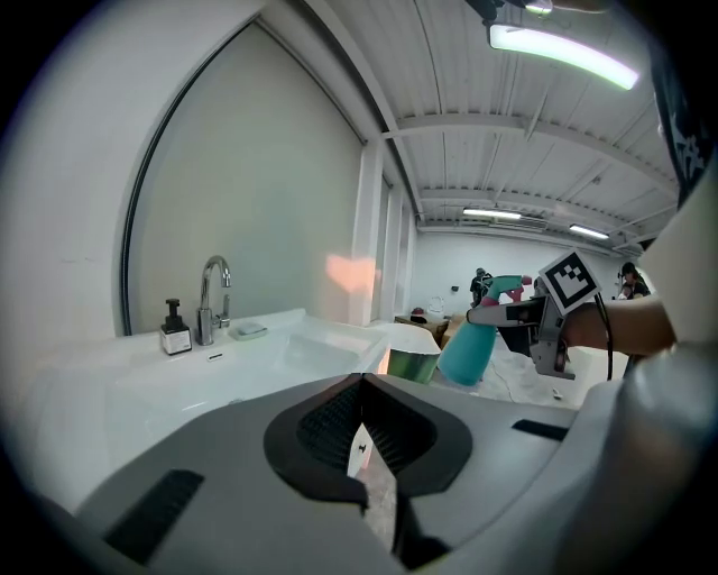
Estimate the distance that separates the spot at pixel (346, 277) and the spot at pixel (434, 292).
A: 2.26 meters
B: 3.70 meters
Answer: B
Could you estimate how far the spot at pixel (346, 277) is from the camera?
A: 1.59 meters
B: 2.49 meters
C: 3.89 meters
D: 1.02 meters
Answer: A
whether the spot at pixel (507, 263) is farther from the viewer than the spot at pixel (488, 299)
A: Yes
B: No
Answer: A
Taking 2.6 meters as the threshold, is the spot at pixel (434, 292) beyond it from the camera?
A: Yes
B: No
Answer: A
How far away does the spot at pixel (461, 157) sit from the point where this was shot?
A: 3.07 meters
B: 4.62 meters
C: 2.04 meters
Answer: C
